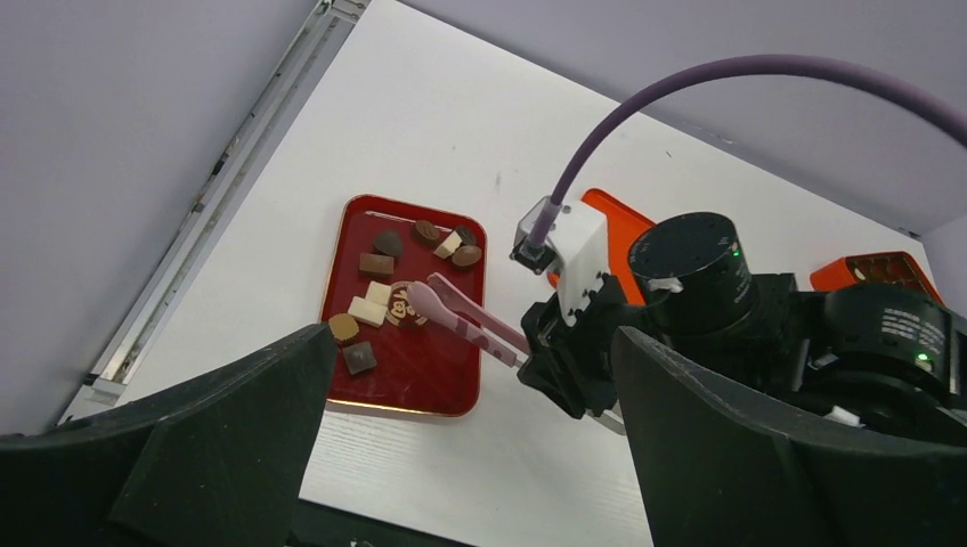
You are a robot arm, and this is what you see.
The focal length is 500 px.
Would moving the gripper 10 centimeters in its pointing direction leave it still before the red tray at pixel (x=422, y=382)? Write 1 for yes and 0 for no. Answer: 1
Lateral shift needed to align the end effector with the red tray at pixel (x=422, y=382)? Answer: Maybe 2.6 inches to the left.
